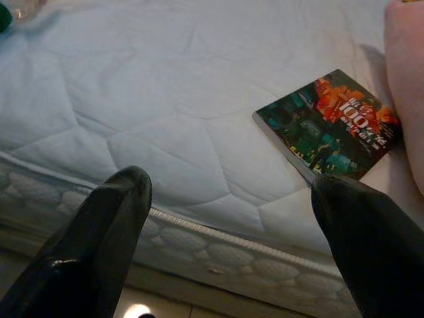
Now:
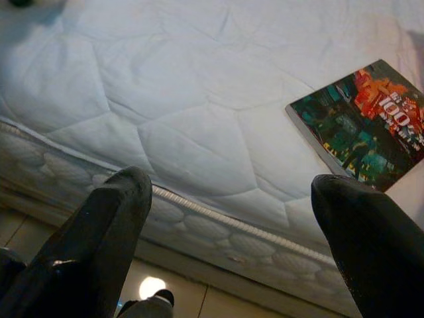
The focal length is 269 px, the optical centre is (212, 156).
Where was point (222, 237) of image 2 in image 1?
[199, 248]
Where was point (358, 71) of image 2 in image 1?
[318, 80]
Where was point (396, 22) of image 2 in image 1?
[349, 37]
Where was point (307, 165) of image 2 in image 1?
[276, 168]
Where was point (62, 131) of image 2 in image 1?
[27, 148]
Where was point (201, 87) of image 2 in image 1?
[169, 99]
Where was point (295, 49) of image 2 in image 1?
[259, 61]
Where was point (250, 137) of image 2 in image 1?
[219, 144]
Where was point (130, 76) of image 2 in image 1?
[98, 90]
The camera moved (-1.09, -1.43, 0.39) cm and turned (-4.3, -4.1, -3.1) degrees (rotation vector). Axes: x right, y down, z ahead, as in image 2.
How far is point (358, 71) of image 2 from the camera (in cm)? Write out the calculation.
Match in image 1: (318, 80)
Lens distortion: small
With the camera's turn undone = (318, 80) rotated by (4.3, 4.1, 3.1) degrees = (349, 62)
Shift in x = 349 - 358 = -9 px, too small to triangulate
Depth by eye ~ 35.1 cm
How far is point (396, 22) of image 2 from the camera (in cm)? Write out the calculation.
Match in image 1: (349, 37)
Lens distortion: small
With the camera's turn undone = (349, 37) rotated by (4.3, 4.1, 3.1) degrees = (387, 15)
Shift in x = 387 - 396 = -9 px, too small to triangulate
Depth by eye ~ 44.3 cm
